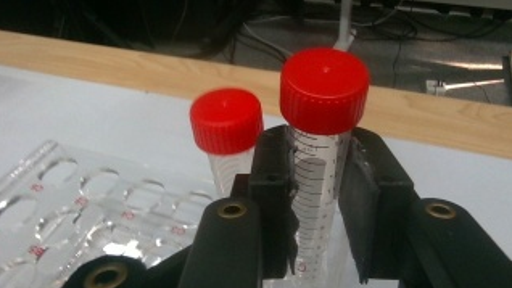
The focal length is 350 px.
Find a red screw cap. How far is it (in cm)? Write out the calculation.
Position in the image: (326, 76)
Edges: (280, 91), (366, 91)
Apparent span = 366 - 280 = 86 px
Actual span ≈ 1.6 cm
Distance from the camera = focal length × actual span / apparent span = 350 × 1.6 / 86 = 6.5 cm
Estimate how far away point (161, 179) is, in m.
0.157
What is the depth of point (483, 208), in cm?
22.0
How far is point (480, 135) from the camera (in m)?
0.299
